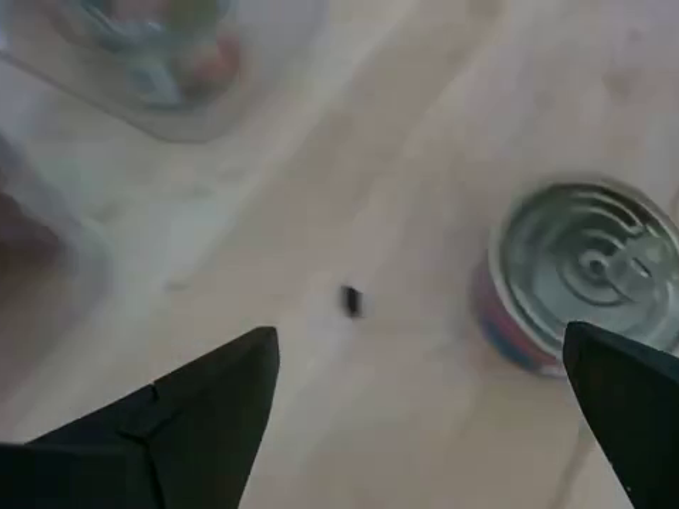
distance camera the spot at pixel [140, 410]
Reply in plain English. Relative to the camera, the spot at pixel [140, 410] sits at a depth of 2.7 inches.
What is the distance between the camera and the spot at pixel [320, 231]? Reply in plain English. The range from the camera to the spot at pixel [320, 231] is 8.9 inches.
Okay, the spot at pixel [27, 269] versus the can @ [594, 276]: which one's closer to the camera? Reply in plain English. When the spot at pixel [27, 269] and the can @ [594, 276] are compared by distance to the camera, the closer is the can @ [594, 276].
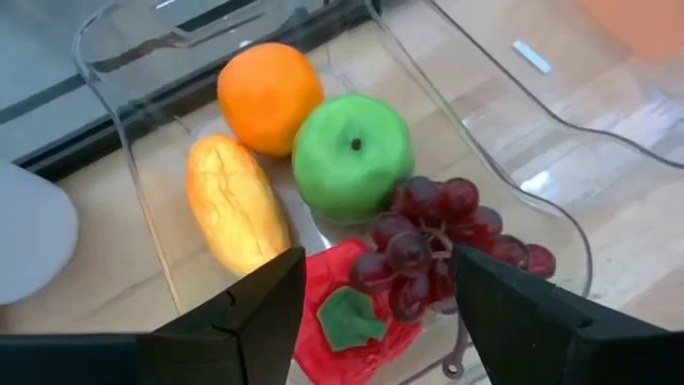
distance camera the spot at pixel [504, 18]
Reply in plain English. Relative to the camera, the spot at pixel [504, 18] sits at a depth of 12.4 inches.
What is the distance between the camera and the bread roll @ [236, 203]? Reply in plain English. The range from the camera to the bread roll @ [236, 203] is 8.4 inches.
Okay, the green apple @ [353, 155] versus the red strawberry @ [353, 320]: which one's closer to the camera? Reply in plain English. When the green apple @ [353, 155] and the red strawberry @ [353, 320] are compared by distance to the camera, the closer is the red strawberry.
